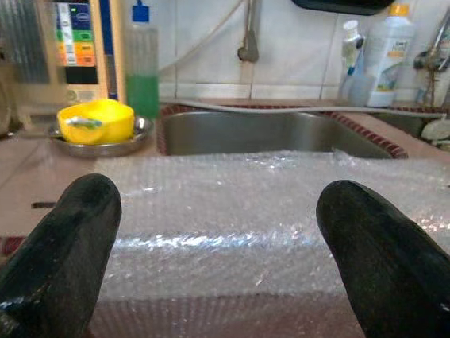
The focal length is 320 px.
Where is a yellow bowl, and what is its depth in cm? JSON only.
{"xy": [121, 118], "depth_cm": 44.6}
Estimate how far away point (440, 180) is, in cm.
39.7
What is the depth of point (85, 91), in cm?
59.6
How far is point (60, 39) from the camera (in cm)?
55.0
